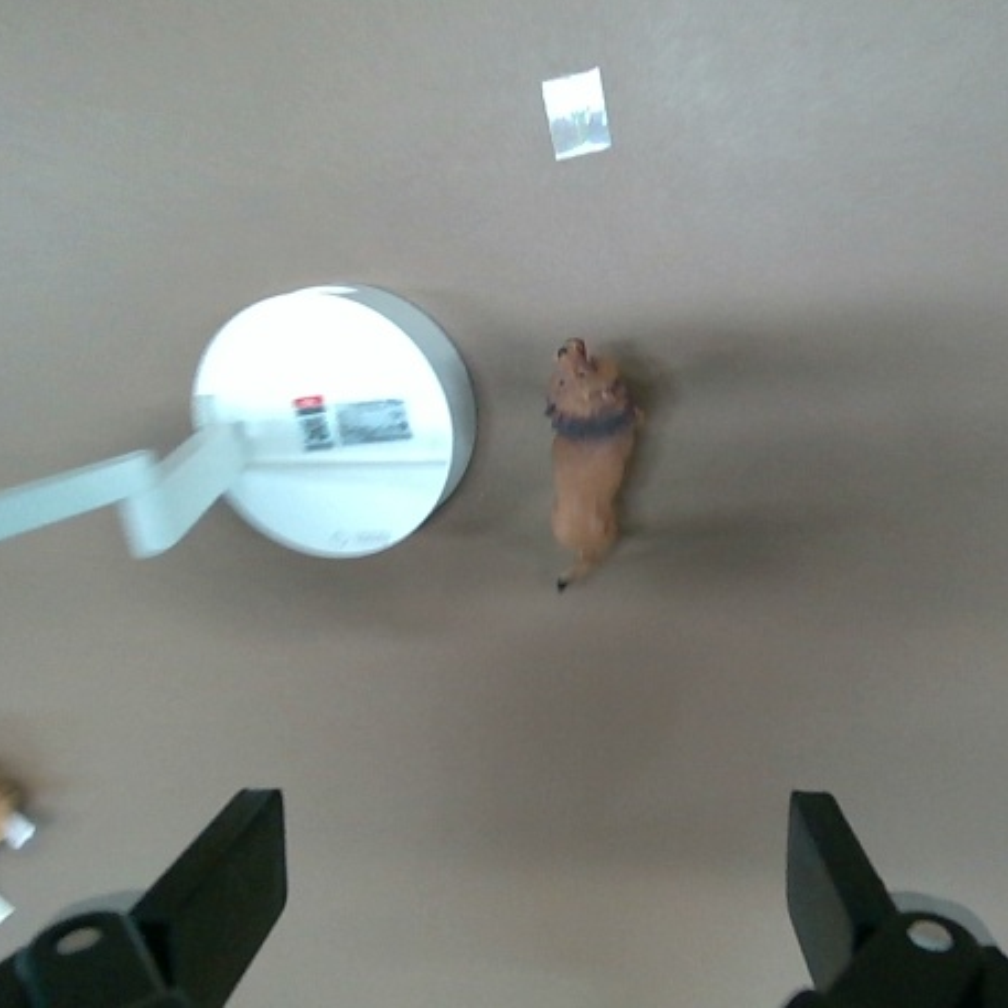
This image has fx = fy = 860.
### Viewing this photo on a small screen that starts at the top and scrolls down, which of the small pale tag at pixel (578, 111) or the lion statue comes into view last?
(A) the lion statue
(B) the small pale tag
A

### Using screen coordinates where y increases downward, is the dy needed to move a cursor from the small pale tag at pixel (578, 111) to the lion statue positive or negative?
(A) negative
(B) positive
B

